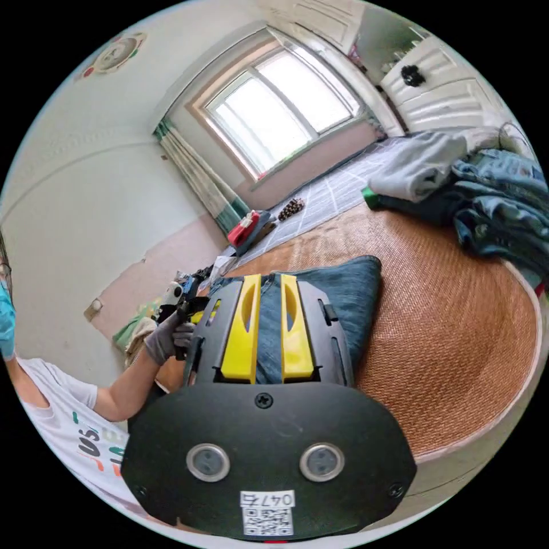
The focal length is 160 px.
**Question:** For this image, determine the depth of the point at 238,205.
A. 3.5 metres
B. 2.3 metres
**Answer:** B. 2.3 metres

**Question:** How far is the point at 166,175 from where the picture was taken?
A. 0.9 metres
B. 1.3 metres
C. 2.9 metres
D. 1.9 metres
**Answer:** D. 1.9 metres

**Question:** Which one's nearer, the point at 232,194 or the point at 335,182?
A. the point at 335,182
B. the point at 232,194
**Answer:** A. the point at 335,182

